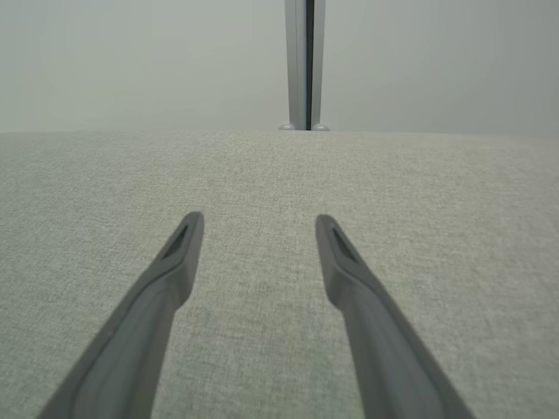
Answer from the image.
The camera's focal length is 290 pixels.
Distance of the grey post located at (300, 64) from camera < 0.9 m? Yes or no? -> Yes
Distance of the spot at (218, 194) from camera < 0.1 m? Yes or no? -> No
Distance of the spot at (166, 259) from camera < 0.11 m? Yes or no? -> Yes
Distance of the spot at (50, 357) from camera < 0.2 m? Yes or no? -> Yes
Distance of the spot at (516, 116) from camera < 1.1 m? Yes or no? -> Yes
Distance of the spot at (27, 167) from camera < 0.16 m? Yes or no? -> No
